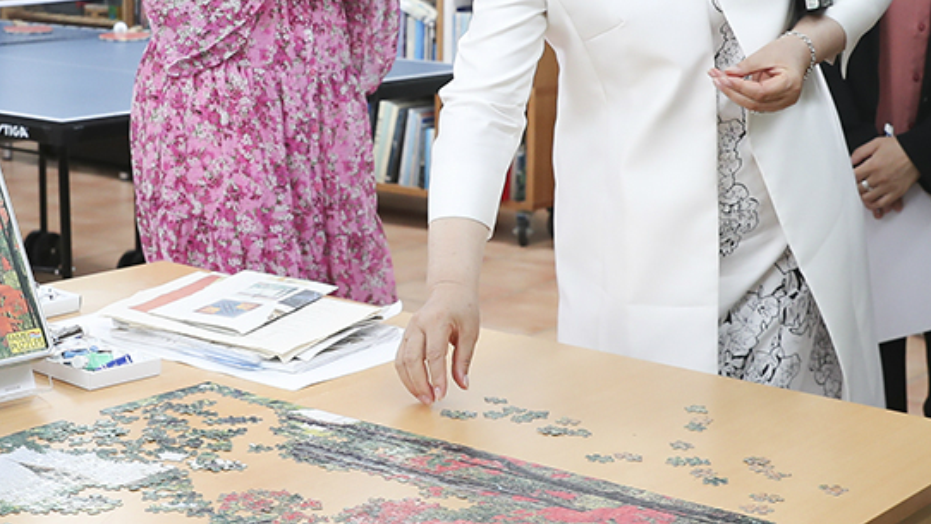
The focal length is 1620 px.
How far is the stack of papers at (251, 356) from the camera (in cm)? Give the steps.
Opposite edges: (107, 307), (395, 354)
True size ≈ 36.0 cm
Size in pixels = √((395 − 107)² + (354 − 307)²) = 292 px
Distance = focal length × true size ÷ size in pixels = 1620 × 36.0 ÷ 292 = 199.7 cm
